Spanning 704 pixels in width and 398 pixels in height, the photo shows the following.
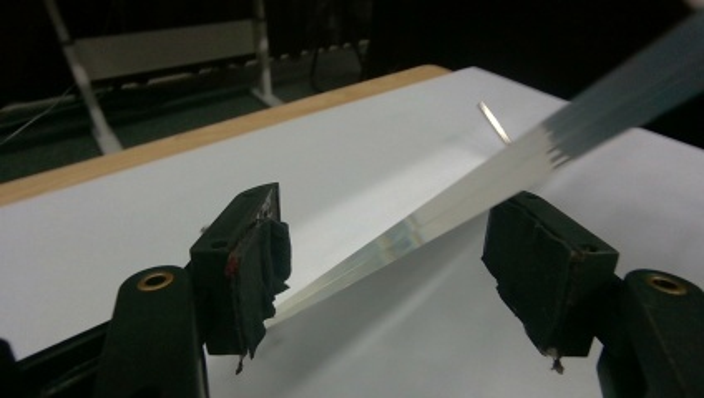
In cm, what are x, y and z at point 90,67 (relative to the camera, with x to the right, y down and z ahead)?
(-103.1, -52.2, 140.7)

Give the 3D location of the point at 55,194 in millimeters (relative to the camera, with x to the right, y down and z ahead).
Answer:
(-251, -4, 303)

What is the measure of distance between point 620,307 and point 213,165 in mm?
345

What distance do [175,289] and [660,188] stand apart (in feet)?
1.513

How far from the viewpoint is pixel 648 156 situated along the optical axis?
41.9 centimetres

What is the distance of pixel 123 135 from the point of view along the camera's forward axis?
1.583m

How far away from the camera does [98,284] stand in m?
0.237

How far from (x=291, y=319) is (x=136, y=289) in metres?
0.171

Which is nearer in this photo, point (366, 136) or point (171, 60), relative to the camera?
point (366, 136)

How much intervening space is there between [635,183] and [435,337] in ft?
0.991

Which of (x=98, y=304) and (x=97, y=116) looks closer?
(x=98, y=304)

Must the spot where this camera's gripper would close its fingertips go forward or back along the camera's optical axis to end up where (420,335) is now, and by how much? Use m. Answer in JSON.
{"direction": "forward", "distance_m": 0.108}

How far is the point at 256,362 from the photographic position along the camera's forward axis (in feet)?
0.667

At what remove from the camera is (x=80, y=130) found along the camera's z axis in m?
1.601

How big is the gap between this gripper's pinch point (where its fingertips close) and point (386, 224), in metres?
0.187

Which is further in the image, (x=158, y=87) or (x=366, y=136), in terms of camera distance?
(x=158, y=87)

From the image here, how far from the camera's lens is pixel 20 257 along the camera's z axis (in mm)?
250

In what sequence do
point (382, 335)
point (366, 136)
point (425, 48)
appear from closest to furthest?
point (382, 335) < point (366, 136) < point (425, 48)

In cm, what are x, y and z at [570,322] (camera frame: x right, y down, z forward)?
(4.3, 2.5, 7.1)

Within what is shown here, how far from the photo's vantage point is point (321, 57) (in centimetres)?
250.4

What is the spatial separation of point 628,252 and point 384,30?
55.69 inches

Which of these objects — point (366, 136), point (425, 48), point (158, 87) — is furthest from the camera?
point (158, 87)

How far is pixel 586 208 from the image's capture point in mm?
334

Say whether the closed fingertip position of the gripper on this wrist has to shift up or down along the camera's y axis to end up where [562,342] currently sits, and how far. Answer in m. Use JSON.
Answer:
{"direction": "down", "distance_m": 0.022}

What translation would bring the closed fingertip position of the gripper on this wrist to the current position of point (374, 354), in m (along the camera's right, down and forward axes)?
(0.004, 0.084, 0.098)

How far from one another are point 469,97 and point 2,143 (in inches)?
73.55

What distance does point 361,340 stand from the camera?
0.217 meters
